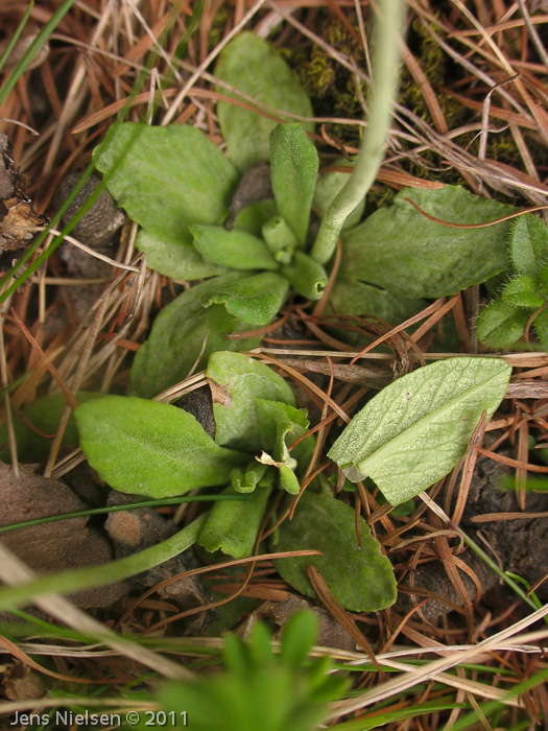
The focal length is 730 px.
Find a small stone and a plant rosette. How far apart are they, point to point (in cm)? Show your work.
Small stone: pixel (96, 214), depth ≈ 15.1 cm
Plant rosette: pixel (279, 227), depth ≈ 15.2 cm
Gap across the image ≈ 3.8 cm
Depth gap = 15.2 - 15.1 = 0.1 cm
Straight-line distance = sqrt(gap across the image^2 + depth gap^2) = sqrt(3.8^2 + 0.1^2) = 3.8 cm
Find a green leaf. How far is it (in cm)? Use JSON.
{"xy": [421, 424], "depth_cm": 13.9}
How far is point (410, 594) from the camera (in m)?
0.138
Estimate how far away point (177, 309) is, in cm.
15.6
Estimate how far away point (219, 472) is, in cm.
14.7
